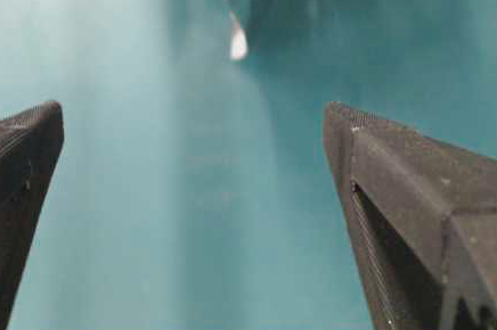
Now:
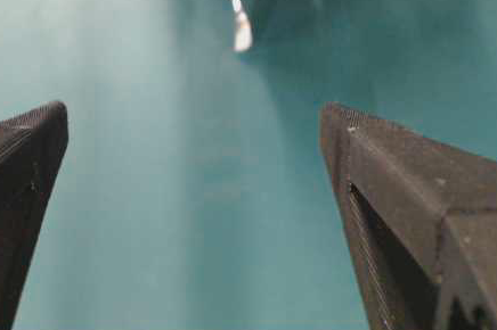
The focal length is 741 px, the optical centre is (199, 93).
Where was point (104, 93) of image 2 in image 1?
[98, 96]
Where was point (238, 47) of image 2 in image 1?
[234, 54]
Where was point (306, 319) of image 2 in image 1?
[301, 322]
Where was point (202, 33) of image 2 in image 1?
[196, 36]
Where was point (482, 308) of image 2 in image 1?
on the gripper
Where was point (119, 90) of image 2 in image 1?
[113, 93]
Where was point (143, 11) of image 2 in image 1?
[137, 14]
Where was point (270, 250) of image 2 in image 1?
[265, 254]
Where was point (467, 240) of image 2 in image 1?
on the gripper
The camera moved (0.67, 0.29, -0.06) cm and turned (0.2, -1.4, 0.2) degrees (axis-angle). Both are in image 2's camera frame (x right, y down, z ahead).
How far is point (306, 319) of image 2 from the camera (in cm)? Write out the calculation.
In image 1: (301, 322)
Lens distortion: small
Corrected for the turn = (301, 322) rotated by (-0.2, 1.4, -0.2) degrees = (320, 325)
Parallax in x = 320 - 306 = 14 px
Pixels from centre = 320 - 199 = 121 px
Depth = (focal length * move right - pixels from centre * move ahead) / parallax = (741 * 0.67 - 121 * (-0.06)) / 14 = (496.47 - (-7.26)) / 14 = 503.73 / 14 = 36.0 cm
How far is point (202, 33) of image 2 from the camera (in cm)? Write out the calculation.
In image 1: (196, 36)
Lens distortion: small
Corrected for the turn = (196, 36) rotated by (-0.2, 1.4, -0.2) degrees = (214, 39)
Parallax in x = 214 - 202 = 12 px
Pixels from centre = 214 - 199 = 15 px
Depth = (focal length * move right - pixels from centre * move ahead) / parallax = (741 * 0.67 - 15 * (-0.06)) / 12 = (496.47 - (-0.9)) / 12 = 497.37 / 12 = 41.4 cm
